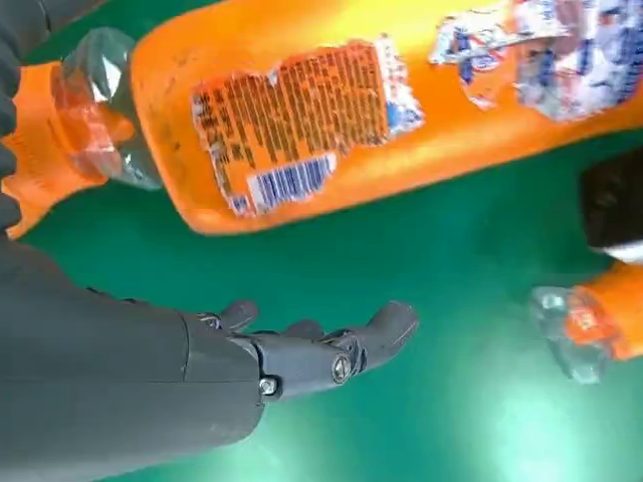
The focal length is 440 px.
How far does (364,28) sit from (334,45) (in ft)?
0.04

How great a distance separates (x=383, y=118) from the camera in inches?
6.27

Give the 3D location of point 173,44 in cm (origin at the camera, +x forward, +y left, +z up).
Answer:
(14.8, 5.1, 6.8)

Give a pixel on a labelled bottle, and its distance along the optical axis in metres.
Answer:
[367, 111], 0.157 metres

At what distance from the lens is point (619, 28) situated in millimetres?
159

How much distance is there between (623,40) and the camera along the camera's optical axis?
16.2cm

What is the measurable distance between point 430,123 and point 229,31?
0.08 m

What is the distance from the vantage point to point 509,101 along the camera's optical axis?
0.548ft

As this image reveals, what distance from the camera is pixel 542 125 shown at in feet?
0.58

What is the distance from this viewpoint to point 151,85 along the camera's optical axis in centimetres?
14.7

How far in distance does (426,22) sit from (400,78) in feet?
0.07

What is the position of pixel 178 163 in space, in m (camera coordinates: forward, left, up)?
(0.155, 0.052, 0.028)

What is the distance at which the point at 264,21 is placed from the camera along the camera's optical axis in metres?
0.15

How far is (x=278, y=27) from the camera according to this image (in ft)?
0.48

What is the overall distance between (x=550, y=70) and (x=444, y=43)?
0.04m
